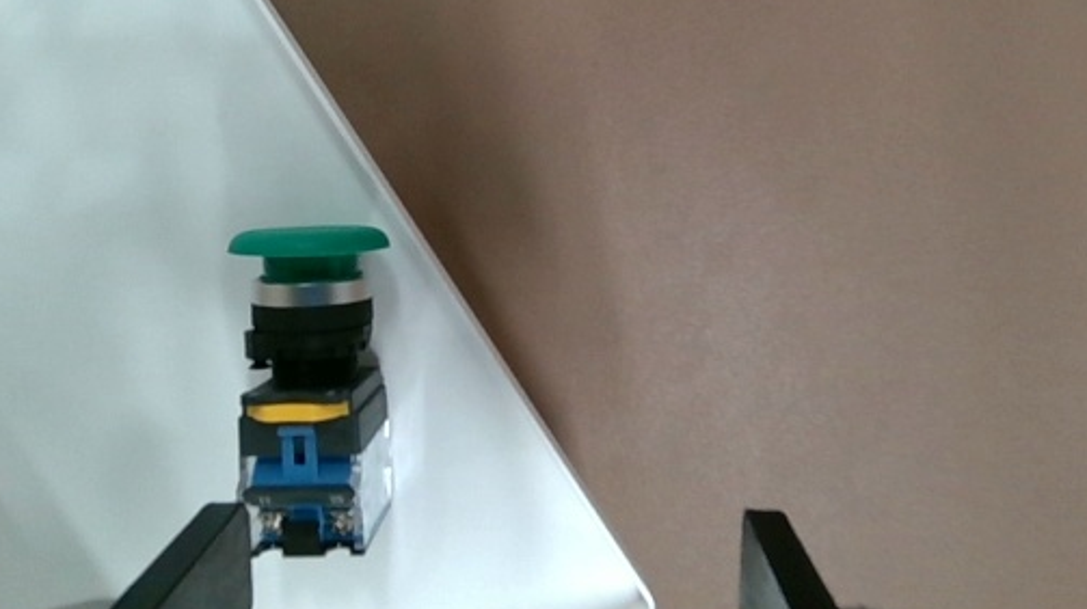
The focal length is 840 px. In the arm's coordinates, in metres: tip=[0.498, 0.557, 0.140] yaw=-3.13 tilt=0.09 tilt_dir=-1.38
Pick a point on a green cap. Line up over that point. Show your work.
Green cap: at (301, 253)
Where the gripper would land: (522, 429)
Offset right in the picture: about -0.050 m
Offset up in the picture: about 0.053 m
Picture right, in the arm's axes = (cos(yaw), sin(yaw)) = (cos(-3.13), sin(-3.13)) = (-1.000, -0.012)
Picture up, in the arm's axes = (-sin(yaw), cos(yaw)) = (0.012, -1.000)
Move = offset right * picture right + offset up * picture up = -0.050 * (-1.000, -0.012) + 0.053 * (0.012, -1.000) = (0.051, -0.052) m
Target = tip + move = (0.498, 0.557) + (0.051, -0.052) = (0.549, 0.505) m
Length of the move = sqrt(0.051^2 + (-0.052)^2) = 0.073 m
Lined up already (within 0.02 m)? 0.073 >= 0.02, so no
